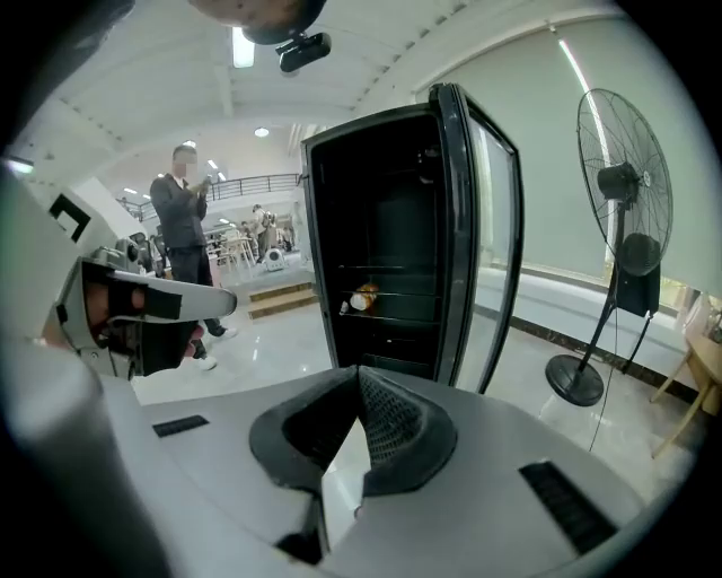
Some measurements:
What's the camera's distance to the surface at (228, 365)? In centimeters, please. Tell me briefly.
The surface at (228, 365) is at a depth of 100.8 cm.

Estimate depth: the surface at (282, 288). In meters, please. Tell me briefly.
The camera sees the surface at (282, 288) at a depth of 2.173 m.

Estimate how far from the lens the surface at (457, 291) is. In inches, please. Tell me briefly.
The surface at (457, 291) sits 12.9 in from the camera.

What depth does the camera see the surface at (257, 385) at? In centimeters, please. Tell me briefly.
From the viewpoint of this photo, the surface at (257, 385) is 85.3 cm away.

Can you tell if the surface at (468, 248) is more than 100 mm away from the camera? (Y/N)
Y

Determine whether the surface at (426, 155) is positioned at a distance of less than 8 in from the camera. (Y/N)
N

